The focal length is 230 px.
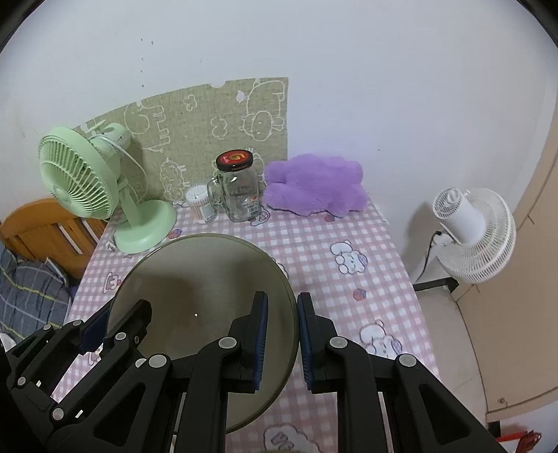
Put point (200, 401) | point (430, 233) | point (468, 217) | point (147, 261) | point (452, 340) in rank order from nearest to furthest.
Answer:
1. point (200, 401)
2. point (147, 261)
3. point (468, 217)
4. point (430, 233)
5. point (452, 340)

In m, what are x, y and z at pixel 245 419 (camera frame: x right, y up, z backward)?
(-0.016, -0.091, -0.077)

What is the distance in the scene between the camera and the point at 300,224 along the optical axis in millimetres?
474

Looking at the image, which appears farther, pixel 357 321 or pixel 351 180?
pixel 351 180

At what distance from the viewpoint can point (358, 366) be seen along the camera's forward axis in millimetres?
61

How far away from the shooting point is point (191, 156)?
482mm

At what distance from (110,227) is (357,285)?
24.31 inches

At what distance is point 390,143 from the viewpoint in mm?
487

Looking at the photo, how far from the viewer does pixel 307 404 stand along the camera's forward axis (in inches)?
9.08

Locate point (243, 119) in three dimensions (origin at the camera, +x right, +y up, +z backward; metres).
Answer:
(-0.074, 0.228, -0.436)

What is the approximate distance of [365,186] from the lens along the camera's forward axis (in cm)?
57.6

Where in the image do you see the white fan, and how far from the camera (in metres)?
(473, 237), 0.433 metres

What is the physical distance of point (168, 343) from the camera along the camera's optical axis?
0.136m

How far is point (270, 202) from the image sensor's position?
48.2 cm

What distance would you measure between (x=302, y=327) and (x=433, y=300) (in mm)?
1360

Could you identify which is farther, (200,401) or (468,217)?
(468,217)

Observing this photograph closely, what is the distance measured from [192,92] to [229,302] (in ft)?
1.394

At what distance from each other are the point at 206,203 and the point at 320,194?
0.779 ft
